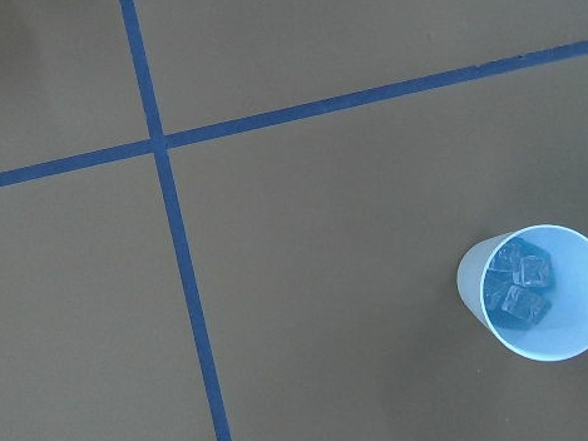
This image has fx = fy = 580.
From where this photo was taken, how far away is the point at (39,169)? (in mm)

410 mm

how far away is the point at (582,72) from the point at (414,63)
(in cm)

12.0 cm

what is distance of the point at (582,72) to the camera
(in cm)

41.6 cm

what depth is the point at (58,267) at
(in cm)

41.1 cm

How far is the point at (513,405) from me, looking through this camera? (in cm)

41.6 cm

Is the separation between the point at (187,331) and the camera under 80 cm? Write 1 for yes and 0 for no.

1

